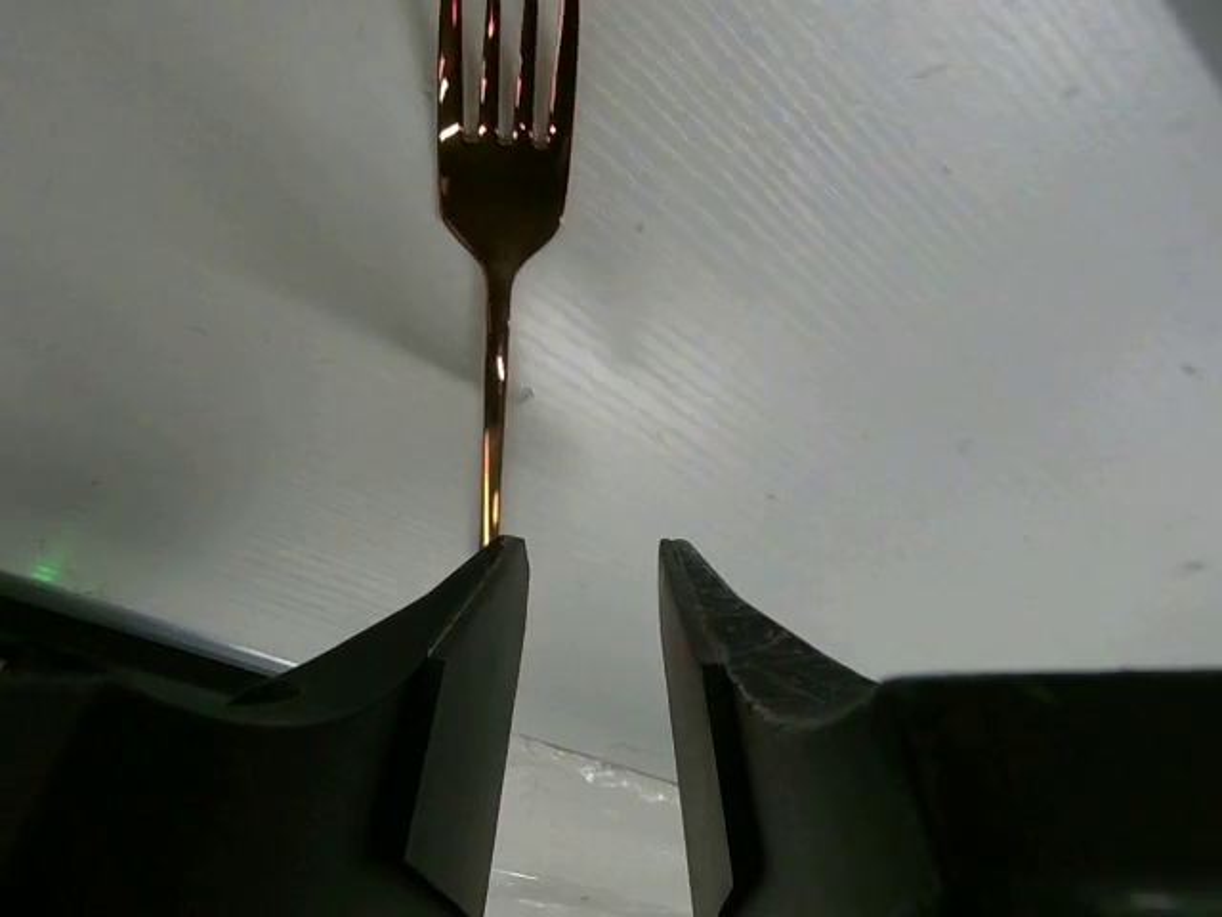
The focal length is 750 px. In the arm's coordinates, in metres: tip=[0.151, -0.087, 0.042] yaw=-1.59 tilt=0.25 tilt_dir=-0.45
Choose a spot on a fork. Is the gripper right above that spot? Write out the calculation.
Fork: pixel (501, 191)
Where the gripper would land: (575, 449)
Gap right in the image ≈ -0.012 m
Gap up in the image ≈ 0.062 m
Image right, in the arm's axes = (cos(yaw), sin(yaw)) = (cos(-1.59), sin(-1.59)) = (-0.019, -1.000)
Image up, in the arm's axes = (-sin(yaw), cos(yaw)) = (1.000, -0.019)
Move = gap right · image right + gap up · image up = -0.012 · (-0.019, -1.000) + 0.062 · (1.000, -0.019) = (0.062, 0.011) m
New position = tip + move = (0.151, -0.087) + (0.062, 0.011) = (0.213, -0.076) m
Distance to move = √(0.062² + 0.011²) = 0.063 m
Lined up (within 0.02 m)? 0.063 ≥ 0.02, so no
